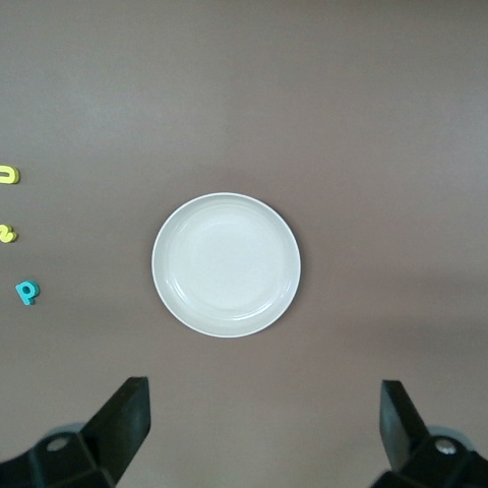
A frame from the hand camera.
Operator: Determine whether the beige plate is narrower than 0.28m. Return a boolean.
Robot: True
